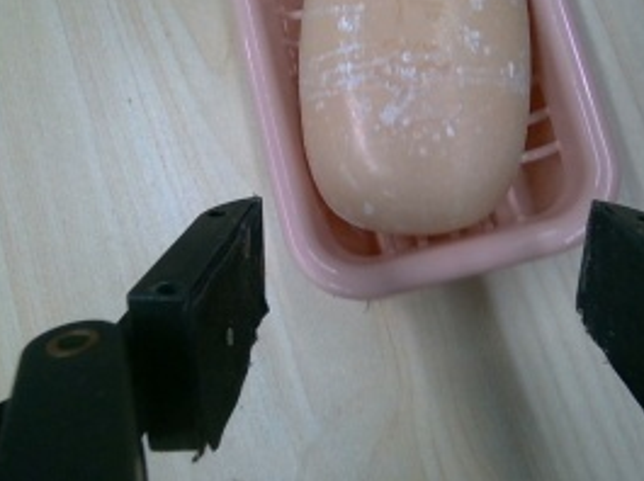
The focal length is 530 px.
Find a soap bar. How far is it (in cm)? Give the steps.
Location: (416, 74)
Edge pixels: (300, 69), (528, 69)
Span in the image = 528 − 300 = 228 px
True span ≈ 5.5 cm
Distance = focal length × true span ÷ span in the image = 530 × 5.5 ÷ 228 = 12.8 cm
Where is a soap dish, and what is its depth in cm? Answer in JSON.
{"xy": [365, 263], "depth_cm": 12.8}
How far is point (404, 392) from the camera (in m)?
0.155
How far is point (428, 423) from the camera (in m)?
0.153
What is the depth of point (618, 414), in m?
0.148
